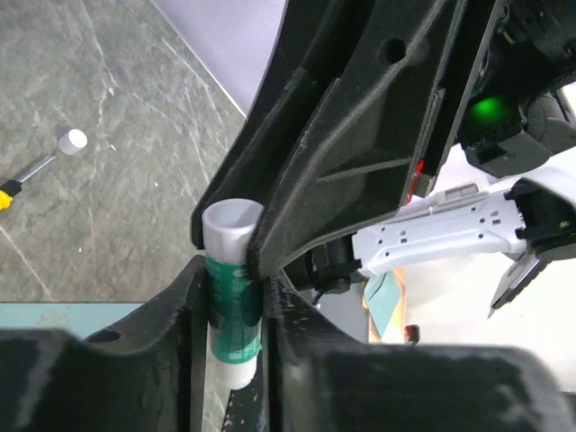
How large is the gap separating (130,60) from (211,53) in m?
0.20

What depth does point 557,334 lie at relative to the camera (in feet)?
5.50

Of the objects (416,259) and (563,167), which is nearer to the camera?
(563,167)

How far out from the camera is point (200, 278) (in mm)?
114

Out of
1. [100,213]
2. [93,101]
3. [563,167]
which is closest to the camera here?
[563,167]

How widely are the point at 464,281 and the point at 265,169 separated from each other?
1487 millimetres

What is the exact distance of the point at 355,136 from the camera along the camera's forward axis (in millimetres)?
137

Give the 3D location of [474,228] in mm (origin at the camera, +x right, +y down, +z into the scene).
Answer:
(219, 14, 478)

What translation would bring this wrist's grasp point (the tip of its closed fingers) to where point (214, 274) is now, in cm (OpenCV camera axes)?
(-0.4, -0.1, -3.0)

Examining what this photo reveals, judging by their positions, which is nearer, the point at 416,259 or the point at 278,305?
the point at 278,305

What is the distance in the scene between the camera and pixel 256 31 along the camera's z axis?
0.63 m

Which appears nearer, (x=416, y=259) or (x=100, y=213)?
(x=100, y=213)

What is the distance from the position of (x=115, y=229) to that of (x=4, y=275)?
0.12 m

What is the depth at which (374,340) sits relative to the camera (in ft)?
2.92

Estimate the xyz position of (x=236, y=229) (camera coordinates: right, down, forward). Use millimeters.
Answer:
(-15, 4, 111)

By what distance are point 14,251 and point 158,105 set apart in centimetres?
27.6

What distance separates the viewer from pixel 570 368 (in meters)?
1.93

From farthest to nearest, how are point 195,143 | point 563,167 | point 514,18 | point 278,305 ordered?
point 195,143, point 563,167, point 514,18, point 278,305

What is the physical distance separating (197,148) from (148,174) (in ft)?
0.37

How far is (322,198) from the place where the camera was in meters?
0.13

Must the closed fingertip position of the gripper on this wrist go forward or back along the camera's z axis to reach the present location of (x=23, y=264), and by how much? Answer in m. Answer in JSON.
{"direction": "forward", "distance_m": 0.166}

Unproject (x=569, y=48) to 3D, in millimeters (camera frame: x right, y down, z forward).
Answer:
(140, -84, 205)

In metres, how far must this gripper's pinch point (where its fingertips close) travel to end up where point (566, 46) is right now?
0.19

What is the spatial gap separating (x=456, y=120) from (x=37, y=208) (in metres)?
0.35

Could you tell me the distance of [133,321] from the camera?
0.08 metres

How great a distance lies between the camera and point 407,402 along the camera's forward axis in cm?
3.1

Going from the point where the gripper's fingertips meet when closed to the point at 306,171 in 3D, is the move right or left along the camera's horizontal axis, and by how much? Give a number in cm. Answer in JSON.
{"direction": "right", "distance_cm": 2.4}
